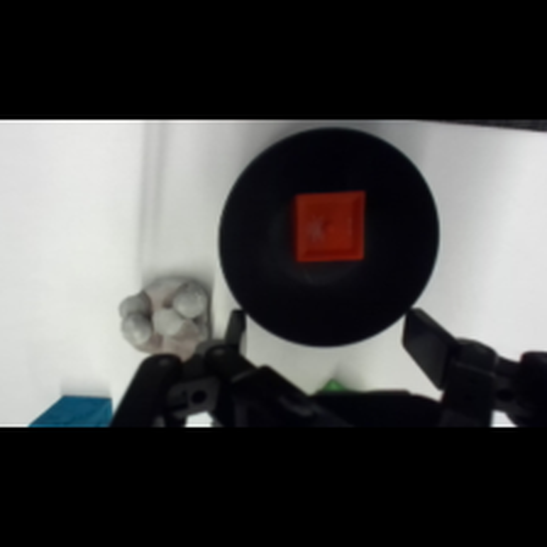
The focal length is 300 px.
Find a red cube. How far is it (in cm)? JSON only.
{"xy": [330, 228], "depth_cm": 26.0}
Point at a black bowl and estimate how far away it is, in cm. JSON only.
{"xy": [262, 282], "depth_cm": 27.9}
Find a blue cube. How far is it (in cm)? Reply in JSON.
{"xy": [74, 413], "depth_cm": 30.3}
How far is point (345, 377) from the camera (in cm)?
31.9
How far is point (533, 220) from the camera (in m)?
0.289
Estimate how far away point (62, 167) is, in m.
0.283
